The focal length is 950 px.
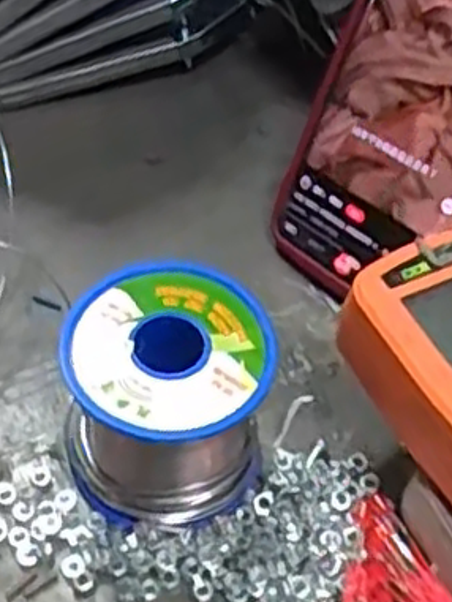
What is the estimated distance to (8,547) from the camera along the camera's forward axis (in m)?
0.310

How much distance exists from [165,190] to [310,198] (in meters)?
0.076

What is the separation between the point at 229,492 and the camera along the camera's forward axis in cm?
32.3

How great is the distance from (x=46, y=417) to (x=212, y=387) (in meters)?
0.086

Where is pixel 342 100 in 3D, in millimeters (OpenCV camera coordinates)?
(46, -80, 377)

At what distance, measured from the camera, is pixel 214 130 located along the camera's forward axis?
455 mm

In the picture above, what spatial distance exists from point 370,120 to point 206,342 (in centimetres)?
12.6

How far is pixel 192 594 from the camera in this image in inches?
12.04

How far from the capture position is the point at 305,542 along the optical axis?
0.311 metres

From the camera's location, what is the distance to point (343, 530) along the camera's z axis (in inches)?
12.44

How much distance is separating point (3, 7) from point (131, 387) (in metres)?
0.222

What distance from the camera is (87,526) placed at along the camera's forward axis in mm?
316

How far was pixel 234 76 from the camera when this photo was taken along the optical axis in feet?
1.591

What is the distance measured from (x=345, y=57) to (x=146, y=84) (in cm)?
13.2

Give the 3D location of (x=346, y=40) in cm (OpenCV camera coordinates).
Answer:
(4.7, -10.2, 37.2)

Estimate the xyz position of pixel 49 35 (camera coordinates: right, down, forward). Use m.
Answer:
(-0.083, -0.125, 0.440)

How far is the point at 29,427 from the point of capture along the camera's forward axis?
13.48 inches
